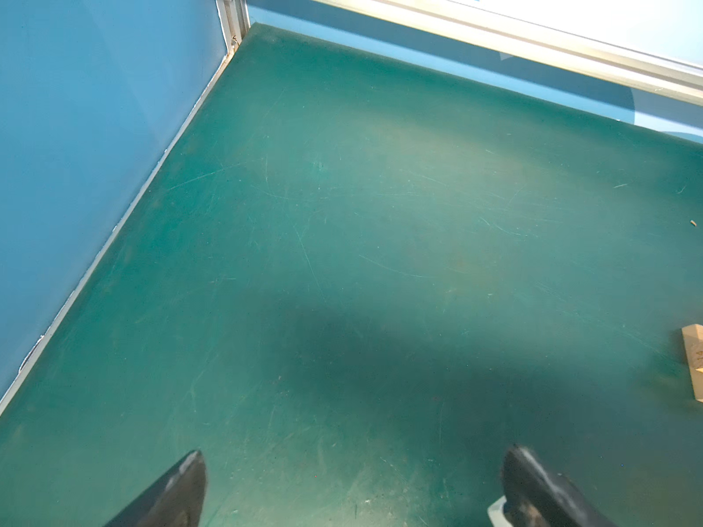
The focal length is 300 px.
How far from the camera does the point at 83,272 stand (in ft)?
1.016

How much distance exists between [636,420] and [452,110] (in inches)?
15.98

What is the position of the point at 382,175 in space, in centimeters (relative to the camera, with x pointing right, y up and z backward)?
(3.8, 9.7, -37.4)

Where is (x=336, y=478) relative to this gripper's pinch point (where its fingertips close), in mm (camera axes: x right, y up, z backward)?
(-11, -102, -135)

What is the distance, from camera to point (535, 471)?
73mm

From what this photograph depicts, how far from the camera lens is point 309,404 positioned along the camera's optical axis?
0.810 ft

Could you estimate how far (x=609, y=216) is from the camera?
0.383 m

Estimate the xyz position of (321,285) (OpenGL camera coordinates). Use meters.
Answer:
(-0.030, -0.023, -0.299)

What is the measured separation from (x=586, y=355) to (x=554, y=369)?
4.1 centimetres

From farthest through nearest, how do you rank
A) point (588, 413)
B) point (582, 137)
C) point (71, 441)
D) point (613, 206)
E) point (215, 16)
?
point (215, 16) → point (582, 137) → point (613, 206) → point (588, 413) → point (71, 441)

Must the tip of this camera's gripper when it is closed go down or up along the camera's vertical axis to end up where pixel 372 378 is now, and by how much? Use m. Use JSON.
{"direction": "down", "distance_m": 0.040}

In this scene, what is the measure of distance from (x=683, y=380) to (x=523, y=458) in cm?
36.7

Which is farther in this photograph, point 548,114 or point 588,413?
point 548,114

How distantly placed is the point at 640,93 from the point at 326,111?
45.3 centimetres

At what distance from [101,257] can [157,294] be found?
7.3cm

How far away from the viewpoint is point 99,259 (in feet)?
0.962

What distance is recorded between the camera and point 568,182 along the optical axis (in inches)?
15.86

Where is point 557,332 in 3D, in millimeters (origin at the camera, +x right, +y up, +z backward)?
(215, -69, -301)

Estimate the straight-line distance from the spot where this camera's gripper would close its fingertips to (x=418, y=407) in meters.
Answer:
0.186

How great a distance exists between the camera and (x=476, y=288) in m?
0.315

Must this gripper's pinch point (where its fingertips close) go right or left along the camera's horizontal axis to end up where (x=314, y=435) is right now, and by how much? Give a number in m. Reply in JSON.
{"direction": "left", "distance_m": 0.030}

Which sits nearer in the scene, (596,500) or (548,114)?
(596,500)

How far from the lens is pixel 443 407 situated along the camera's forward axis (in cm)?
25.6

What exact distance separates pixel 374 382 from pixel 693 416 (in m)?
0.318

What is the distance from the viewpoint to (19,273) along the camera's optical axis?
25.6 centimetres

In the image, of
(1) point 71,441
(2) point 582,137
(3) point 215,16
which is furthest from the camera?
(3) point 215,16

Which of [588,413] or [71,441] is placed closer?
[71,441]
